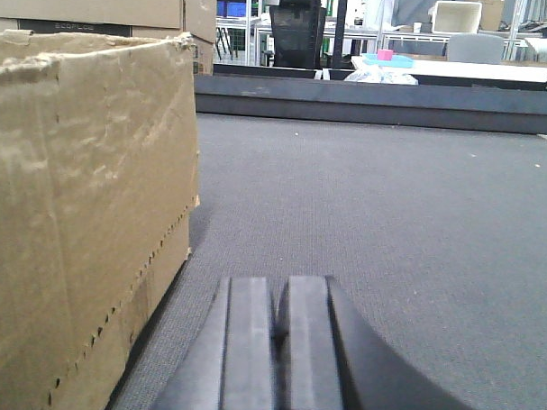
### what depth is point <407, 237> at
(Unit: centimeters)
Roughly 48.0 cm.

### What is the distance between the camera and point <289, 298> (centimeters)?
Roughly 10.0 cm.

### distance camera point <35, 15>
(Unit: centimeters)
Somewhere near 84.1 cm.

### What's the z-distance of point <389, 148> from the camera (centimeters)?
The camera is 82.4 cm from point <389, 148>.

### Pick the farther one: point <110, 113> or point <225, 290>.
Point <110, 113> is further away.

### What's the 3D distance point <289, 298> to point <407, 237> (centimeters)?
They're about 40.5 cm apart.

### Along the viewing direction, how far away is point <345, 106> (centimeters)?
Somewhere near 110.1 cm.

